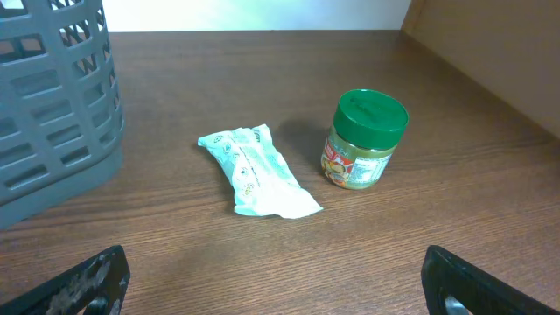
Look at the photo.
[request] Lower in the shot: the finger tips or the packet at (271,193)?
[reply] the finger tips
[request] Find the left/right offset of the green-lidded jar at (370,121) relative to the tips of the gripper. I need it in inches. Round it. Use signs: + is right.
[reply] +3
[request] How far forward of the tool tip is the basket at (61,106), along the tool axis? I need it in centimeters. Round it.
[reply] 13
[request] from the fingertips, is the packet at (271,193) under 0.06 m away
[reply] nope
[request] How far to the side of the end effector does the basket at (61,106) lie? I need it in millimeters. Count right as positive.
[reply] -160
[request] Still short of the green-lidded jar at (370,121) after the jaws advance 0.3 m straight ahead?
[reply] nope
